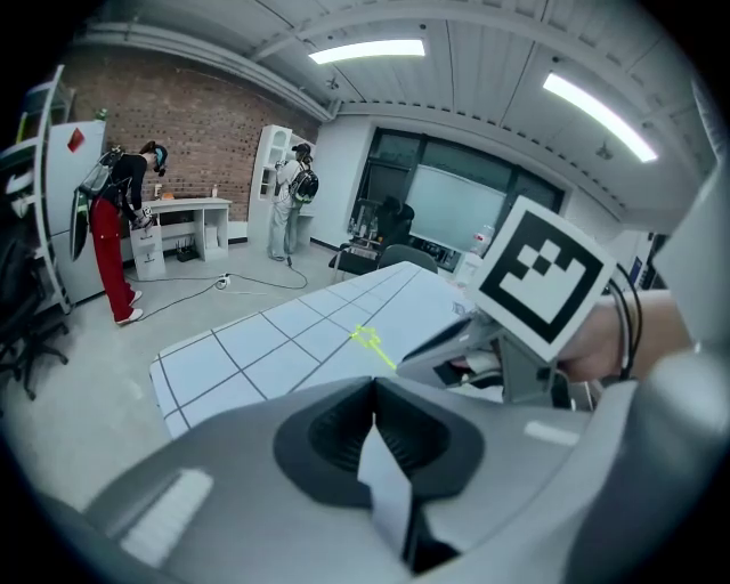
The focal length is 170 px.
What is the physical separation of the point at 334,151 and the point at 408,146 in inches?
53.63

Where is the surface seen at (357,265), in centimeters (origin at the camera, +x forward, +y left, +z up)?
(153.2, 10.2, 23.7)

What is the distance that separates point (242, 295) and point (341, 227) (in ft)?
7.299

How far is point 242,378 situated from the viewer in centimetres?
13.9

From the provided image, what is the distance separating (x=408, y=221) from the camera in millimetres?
1367

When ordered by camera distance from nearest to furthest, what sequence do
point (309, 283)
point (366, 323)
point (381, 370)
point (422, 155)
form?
point (381, 370)
point (366, 323)
point (309, 283)
point (422, 155)

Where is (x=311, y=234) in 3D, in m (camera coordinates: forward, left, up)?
(3.343, 1.173, 1.177)

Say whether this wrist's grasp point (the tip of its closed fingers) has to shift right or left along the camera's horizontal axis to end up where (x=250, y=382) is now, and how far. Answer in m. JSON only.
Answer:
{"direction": "left", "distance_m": 0.125}

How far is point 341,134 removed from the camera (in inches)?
98.48

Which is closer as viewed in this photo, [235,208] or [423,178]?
[235,208]

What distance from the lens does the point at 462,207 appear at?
2508 millimetres

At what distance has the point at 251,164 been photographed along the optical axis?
1.988 meters

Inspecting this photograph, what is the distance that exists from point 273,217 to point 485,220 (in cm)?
327.4

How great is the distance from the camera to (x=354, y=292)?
358 mm

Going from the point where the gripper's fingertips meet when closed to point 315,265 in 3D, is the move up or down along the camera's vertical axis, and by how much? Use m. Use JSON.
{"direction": "up", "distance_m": 0.446}

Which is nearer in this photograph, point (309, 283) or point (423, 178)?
point (309, 283)

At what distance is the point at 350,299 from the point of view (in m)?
0.328

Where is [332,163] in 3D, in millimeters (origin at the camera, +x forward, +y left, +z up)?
(2745, 682, 2396)

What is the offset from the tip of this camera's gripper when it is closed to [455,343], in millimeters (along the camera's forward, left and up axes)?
(18, -62, 11)

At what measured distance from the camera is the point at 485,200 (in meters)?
2.332

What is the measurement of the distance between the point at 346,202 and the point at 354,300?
309.3 cm

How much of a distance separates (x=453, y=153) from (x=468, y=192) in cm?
73.3

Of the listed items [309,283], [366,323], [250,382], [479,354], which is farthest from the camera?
[309,283]

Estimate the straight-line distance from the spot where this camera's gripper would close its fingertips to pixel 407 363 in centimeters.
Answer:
6.3

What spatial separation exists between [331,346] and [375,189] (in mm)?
3455

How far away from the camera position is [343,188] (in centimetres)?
284.3

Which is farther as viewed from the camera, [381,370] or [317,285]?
[317,285]
